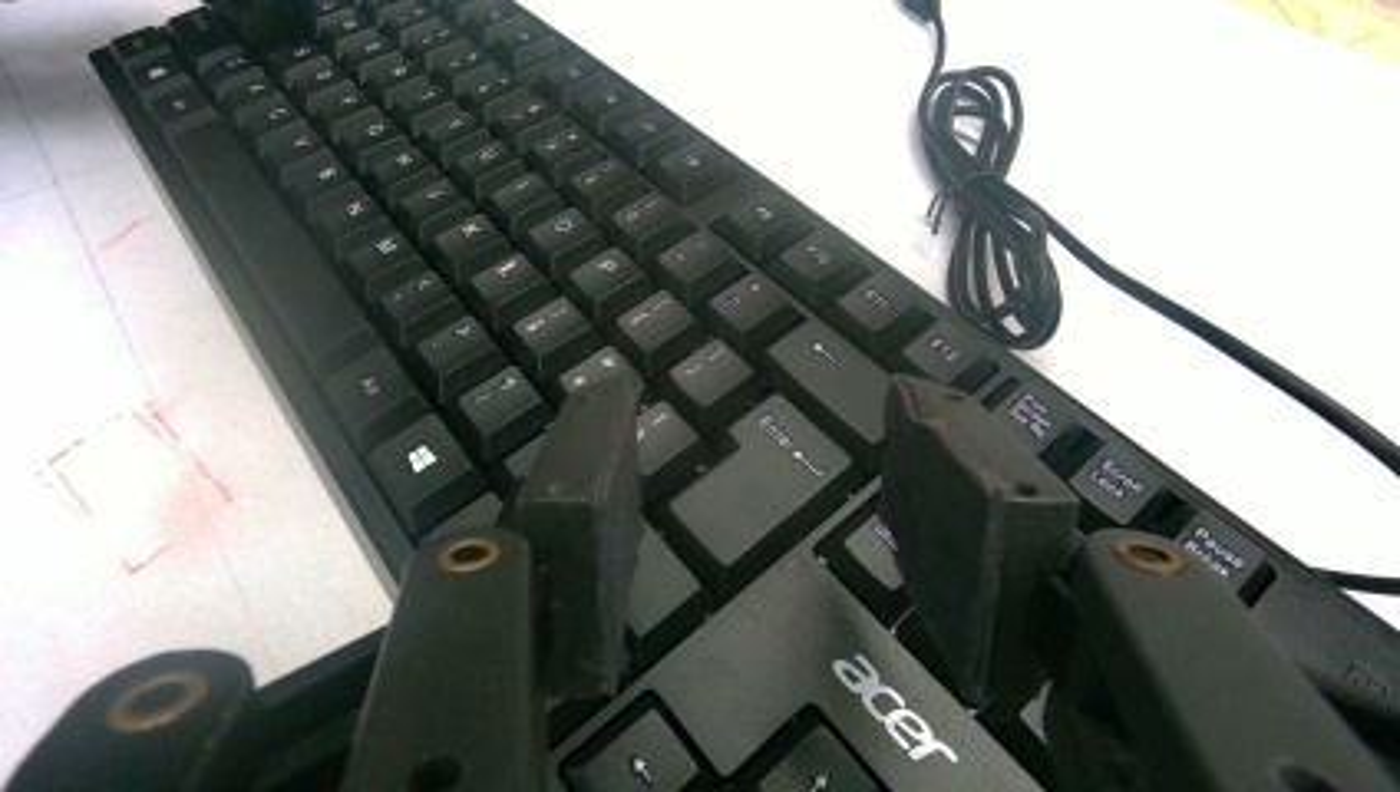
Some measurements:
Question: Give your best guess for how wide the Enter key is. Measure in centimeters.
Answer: 2.0 cm.

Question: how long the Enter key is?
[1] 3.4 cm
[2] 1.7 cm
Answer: [1] 3.4 cm

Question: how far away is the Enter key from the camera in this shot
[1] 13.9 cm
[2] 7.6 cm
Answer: [1] 13.9 cm

